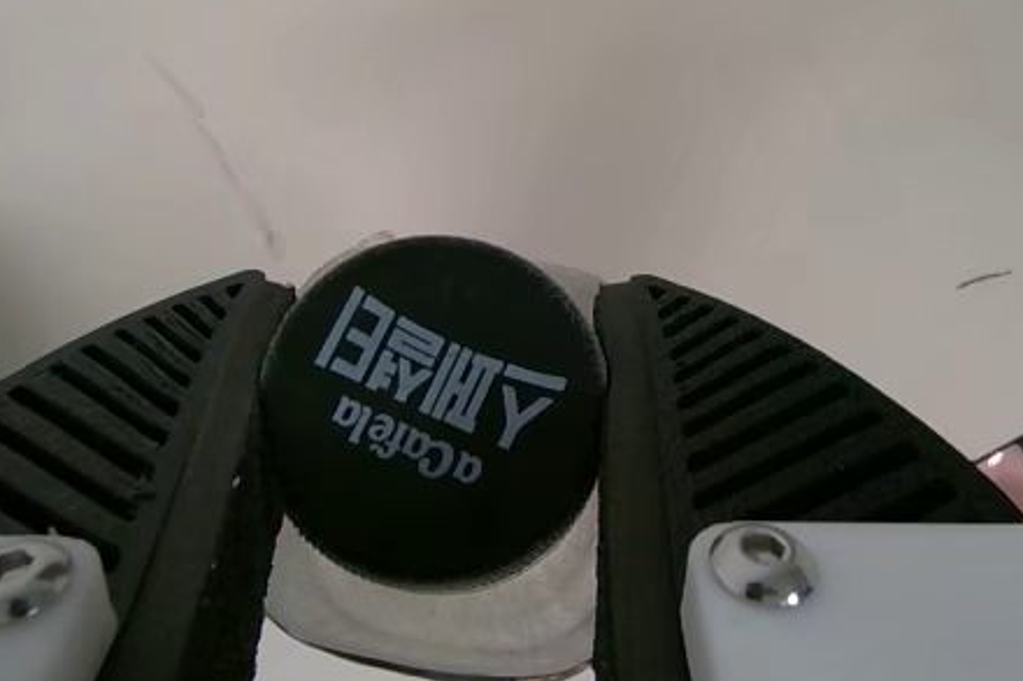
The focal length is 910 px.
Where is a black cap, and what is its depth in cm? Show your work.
Position in the image: (433, 375)
Opposite edges: (433, 238), (433, 584)
Size in pixels = 584 - 238 = 346 px
Real size ≈ 3.8 cm
Depth = focal length × real size / size in pixels = 910 × 3.8 / 346 = 10.0 cm
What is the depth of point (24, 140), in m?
0.362
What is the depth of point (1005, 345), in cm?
33.8
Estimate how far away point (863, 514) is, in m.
0.080
